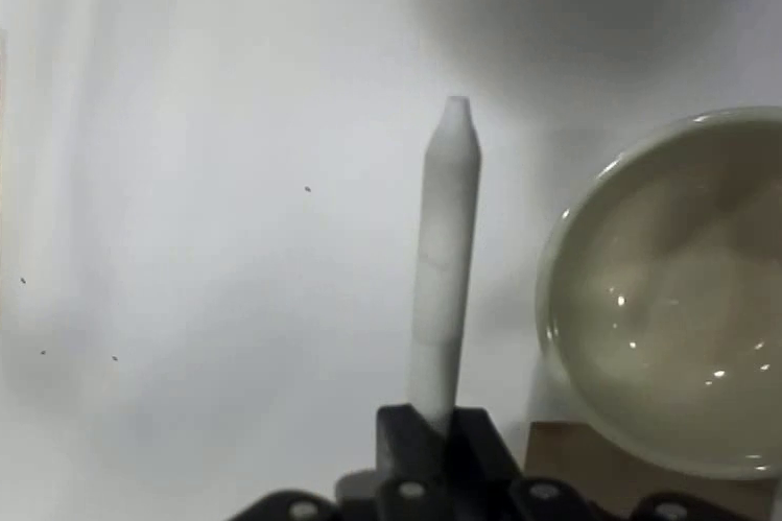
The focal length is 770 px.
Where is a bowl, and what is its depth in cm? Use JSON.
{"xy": [748, 274], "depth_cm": 31.1}
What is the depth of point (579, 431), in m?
0.34
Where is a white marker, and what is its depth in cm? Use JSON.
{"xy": [450, 182], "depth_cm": 14.6}
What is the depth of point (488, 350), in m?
0.35
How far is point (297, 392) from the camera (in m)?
0.39
